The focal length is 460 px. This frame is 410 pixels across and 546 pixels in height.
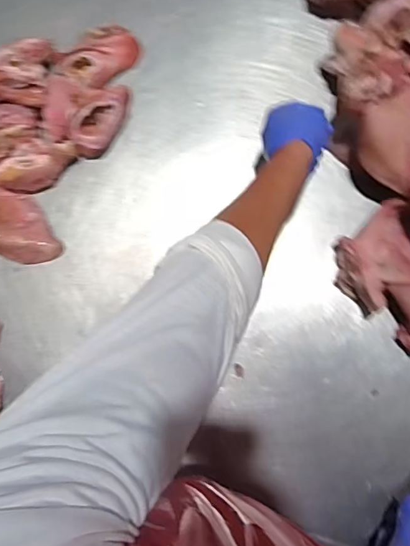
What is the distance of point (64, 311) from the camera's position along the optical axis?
2.238 ft

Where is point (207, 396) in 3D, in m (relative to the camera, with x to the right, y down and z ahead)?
(0.001, 0.089, 0.327)

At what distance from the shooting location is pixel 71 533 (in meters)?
0.184

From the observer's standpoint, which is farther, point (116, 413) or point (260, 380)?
point (260, 380)

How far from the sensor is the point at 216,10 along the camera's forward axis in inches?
28.40

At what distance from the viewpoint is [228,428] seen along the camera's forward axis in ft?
2.139

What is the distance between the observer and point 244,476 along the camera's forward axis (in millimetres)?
639

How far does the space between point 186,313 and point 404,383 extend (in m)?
0.448

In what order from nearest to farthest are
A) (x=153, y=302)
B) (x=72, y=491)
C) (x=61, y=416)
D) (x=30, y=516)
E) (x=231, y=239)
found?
(x=30, y=516) < (x=72, y=491) < (x=61, y=416) < (x=153, y=302) < (x=231, y=239)

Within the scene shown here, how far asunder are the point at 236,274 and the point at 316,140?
0.280 m

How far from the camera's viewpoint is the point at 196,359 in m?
0.324

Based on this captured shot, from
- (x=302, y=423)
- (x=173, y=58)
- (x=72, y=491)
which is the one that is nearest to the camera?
(x=72, y=491)

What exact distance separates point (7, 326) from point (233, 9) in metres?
0.605

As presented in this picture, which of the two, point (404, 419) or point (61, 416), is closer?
point (61, 416)

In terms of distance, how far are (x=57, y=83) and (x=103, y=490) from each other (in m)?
0.635

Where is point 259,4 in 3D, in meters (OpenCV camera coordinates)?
(0.081, -0.415, 0.720)

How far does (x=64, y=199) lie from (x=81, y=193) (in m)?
0.028

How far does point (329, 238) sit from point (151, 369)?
1.534ft

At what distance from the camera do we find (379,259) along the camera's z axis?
638mm

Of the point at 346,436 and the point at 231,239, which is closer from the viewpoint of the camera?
the point at 231,239

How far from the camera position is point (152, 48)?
71.9cm

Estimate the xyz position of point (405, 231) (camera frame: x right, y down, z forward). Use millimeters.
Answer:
(288, -59, 692)

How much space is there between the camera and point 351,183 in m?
0.685
